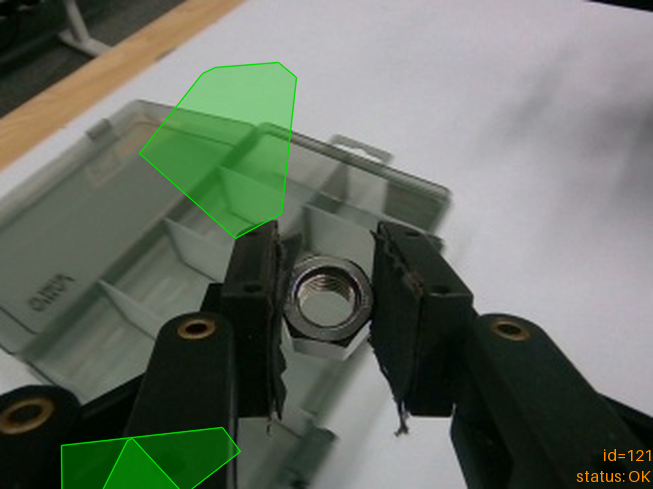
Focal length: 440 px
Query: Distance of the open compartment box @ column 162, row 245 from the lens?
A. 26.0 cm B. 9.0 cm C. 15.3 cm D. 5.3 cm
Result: A.
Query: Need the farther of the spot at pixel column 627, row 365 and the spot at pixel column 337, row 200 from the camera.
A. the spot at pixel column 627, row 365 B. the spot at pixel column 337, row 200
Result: B.
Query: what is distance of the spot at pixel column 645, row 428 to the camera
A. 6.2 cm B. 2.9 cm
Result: A.
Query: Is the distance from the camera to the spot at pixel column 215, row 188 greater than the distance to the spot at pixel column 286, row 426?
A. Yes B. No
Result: A.
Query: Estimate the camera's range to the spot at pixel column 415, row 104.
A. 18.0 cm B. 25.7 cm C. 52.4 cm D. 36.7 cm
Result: D.
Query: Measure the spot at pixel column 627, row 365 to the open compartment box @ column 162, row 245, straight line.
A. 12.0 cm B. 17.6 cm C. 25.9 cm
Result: C.
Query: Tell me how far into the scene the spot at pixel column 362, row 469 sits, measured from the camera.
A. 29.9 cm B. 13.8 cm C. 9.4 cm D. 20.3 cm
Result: D.
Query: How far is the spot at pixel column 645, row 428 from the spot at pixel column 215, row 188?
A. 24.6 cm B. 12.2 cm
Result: A.
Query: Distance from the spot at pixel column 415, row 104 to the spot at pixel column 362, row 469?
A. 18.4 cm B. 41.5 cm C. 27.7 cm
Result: C.
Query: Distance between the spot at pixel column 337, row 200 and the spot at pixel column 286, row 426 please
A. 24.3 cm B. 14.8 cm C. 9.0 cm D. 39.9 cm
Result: B.
